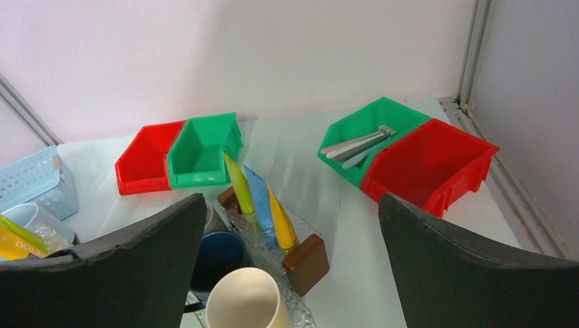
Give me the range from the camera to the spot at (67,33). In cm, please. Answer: About 68.9 cm.
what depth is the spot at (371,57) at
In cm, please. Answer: About 66.9 cm.
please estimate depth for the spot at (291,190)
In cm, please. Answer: About 55.2 cm.
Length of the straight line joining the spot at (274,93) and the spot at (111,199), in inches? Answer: About 17.7 in.
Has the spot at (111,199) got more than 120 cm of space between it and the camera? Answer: No.
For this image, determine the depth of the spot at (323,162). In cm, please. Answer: About 59.3 cm.
